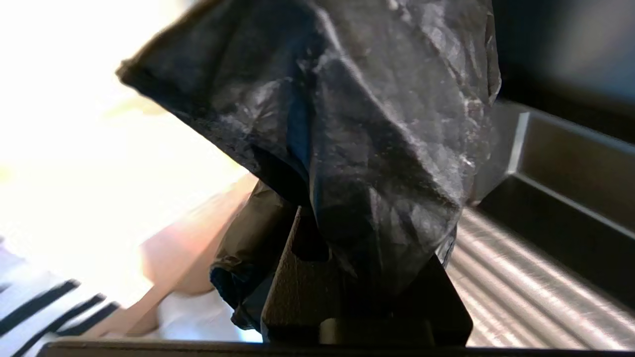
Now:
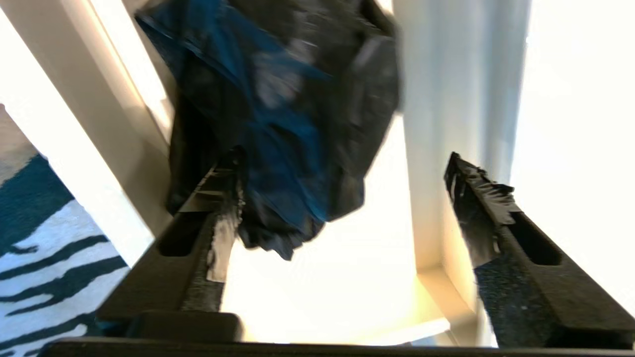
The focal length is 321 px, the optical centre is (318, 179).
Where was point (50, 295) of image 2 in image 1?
out of view
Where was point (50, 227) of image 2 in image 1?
out of view
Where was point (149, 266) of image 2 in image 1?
on the gripper
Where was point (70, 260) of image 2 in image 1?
out of view
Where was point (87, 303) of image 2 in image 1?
out of view
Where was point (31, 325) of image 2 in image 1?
out of view
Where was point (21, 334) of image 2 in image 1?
out of view
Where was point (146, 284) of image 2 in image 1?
on the gripper
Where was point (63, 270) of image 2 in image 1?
out of view
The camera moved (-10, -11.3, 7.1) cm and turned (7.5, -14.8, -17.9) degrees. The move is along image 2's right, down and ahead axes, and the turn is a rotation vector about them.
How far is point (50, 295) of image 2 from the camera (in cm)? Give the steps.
Same point in image 1: out of view, so can't triangulate
Depth by eye ≈ 64.0 cm
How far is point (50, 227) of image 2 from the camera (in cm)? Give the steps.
Same point in image 1: out of view, so can't triangulate
Depth by eye ≈ 56.9 cm
